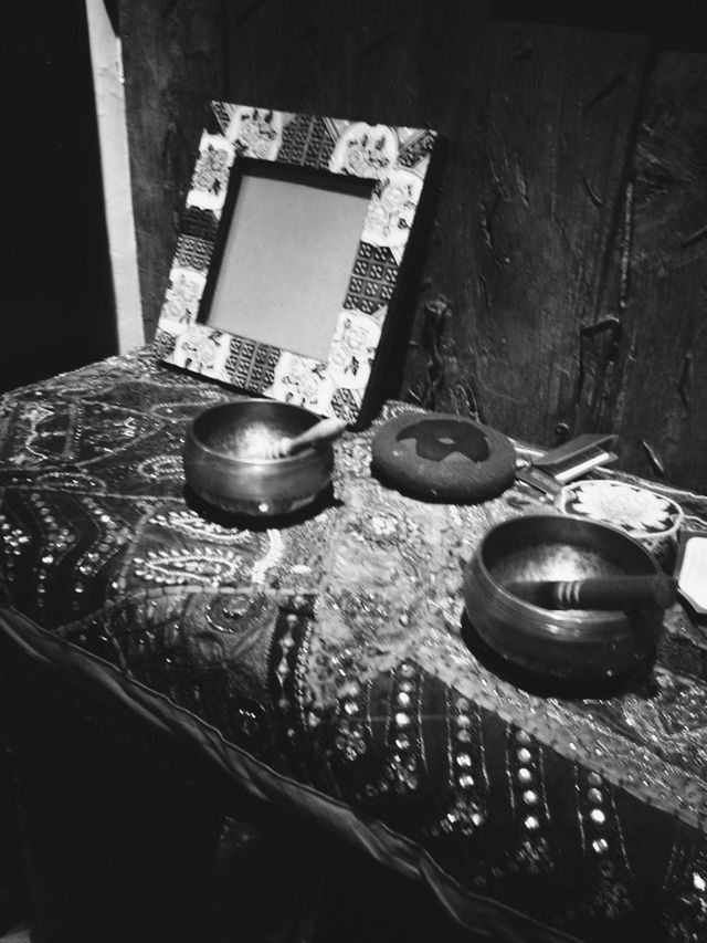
Edge to edge, how wide is the patterned photo frame border near 367,268?
1: 12 cm 2: 18 cm 3: 27 cm
2
Of the two, the patterned photo frame border near 367,268 and the small brass singing bowl near 560,627, which one is farther back?
1: the patterned photo frame border 2: the small brass singing bowl
1
Confirm or deny: the small brass singing bowl near 560,627 is wider than 20 cm.
1: Yes 2: No
2
